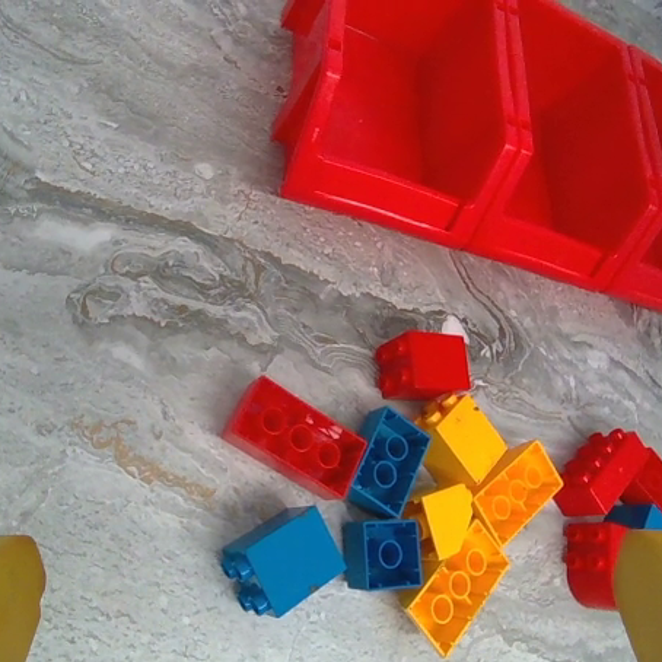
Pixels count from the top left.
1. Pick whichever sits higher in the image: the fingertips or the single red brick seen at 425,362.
the single red brick seen at 425,362
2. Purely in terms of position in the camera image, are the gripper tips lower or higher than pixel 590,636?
higher
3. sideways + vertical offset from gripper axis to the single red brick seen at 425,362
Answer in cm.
5.4 centimeters right / 6.6 centimeters down
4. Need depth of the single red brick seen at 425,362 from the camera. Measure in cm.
30.7 centimeters
